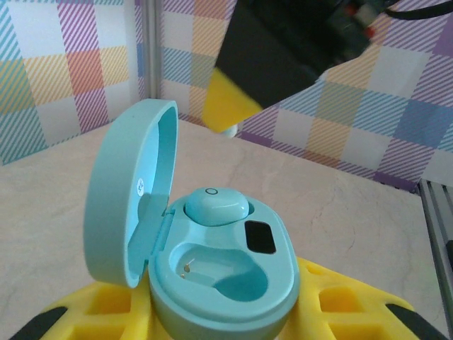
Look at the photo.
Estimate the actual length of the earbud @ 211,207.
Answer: Around 0.020 m, longest side.
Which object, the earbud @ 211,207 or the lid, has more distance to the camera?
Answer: the earbud
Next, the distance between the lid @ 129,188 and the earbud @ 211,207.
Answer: Around 0.036 m.
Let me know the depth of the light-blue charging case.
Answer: Somewhere near 0.072 m.
